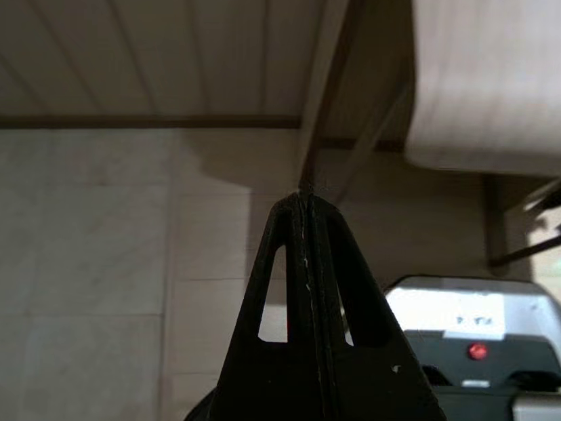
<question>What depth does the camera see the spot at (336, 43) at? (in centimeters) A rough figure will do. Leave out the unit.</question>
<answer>66</answer>
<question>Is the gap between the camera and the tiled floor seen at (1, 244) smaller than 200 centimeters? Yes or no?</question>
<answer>Yes.</answer>
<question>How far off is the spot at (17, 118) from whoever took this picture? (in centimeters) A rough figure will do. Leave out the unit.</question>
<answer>113</answer>
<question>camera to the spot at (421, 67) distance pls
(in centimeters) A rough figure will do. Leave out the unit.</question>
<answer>27</answer>
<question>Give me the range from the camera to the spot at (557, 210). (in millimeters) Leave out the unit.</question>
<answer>1161</answer>
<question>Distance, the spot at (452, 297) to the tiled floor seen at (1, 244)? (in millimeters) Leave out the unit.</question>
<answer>1031</answer>
